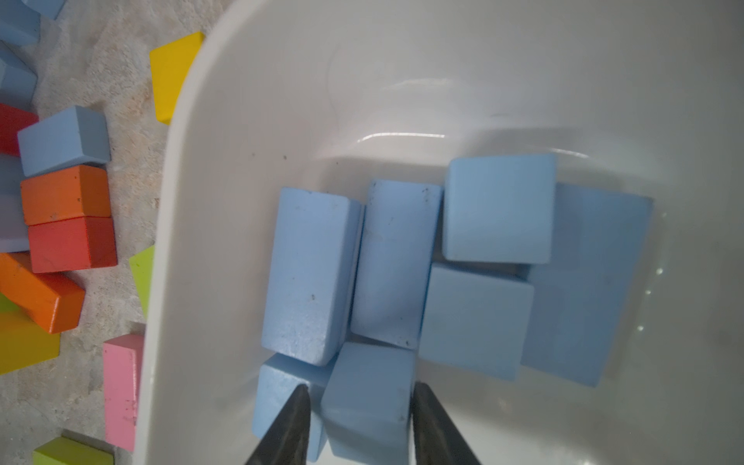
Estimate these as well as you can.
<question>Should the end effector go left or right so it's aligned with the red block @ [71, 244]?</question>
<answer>Left.</answer>
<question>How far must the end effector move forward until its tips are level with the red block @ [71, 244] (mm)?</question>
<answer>85 mm.</answer>
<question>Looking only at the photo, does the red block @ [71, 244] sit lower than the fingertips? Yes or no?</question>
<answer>No.</answer>
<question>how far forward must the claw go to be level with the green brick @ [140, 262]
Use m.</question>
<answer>0.067 m.</answer>
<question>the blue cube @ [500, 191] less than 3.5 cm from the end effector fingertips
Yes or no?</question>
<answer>No.</answer>
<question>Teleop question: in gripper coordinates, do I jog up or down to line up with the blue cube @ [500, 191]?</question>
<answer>Up.</answer>
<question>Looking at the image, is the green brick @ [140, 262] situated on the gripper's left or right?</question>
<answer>Left.</answer>
